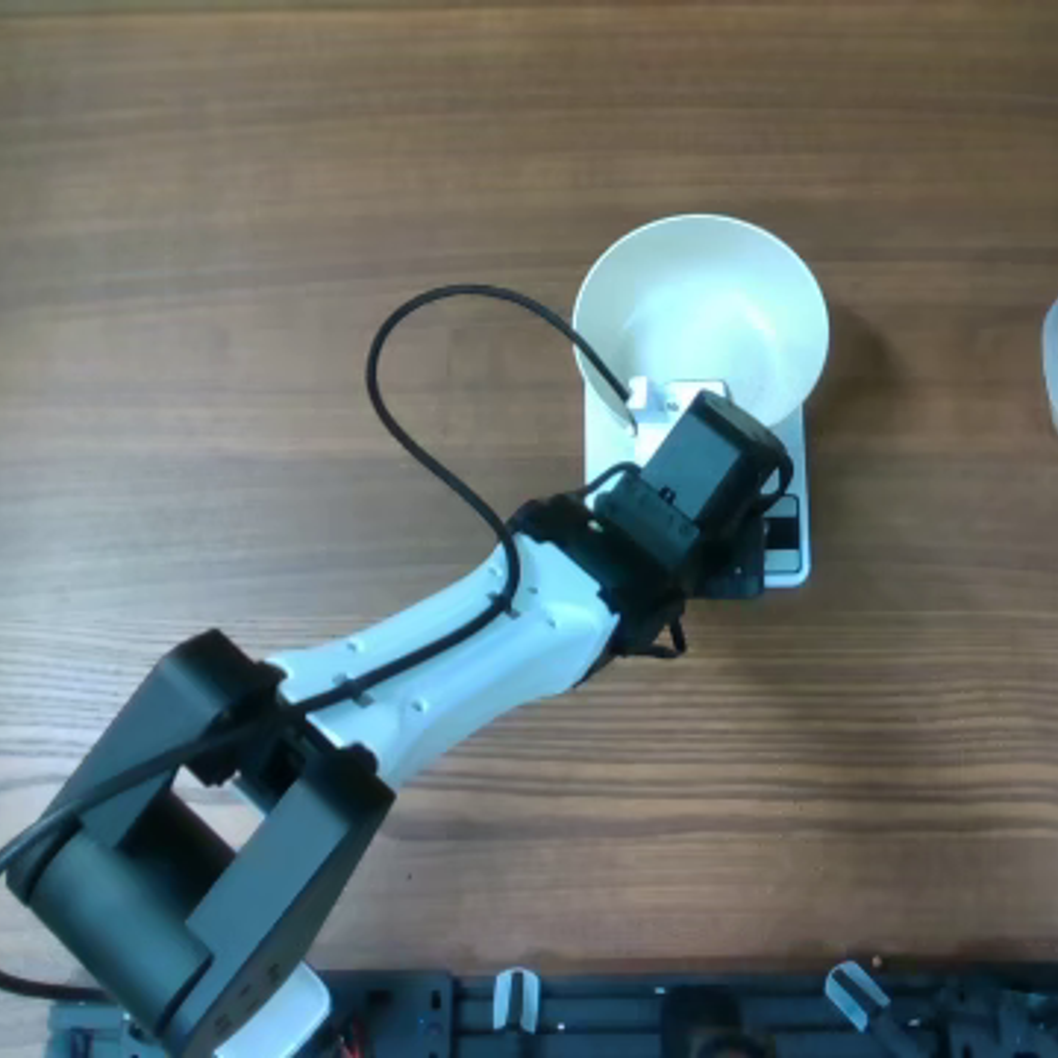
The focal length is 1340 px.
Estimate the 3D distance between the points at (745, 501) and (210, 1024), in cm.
35.9
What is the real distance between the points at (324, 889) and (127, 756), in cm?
8.0
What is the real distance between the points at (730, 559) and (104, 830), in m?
0.418
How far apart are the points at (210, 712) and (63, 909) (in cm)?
8.6
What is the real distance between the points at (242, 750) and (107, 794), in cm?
4.7
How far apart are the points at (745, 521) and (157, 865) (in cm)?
41.3
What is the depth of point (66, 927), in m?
0.454
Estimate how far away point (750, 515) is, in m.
0.780
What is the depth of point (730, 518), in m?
0.688
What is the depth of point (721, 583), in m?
0.791
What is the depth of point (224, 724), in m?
0.480
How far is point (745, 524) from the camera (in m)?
0.782
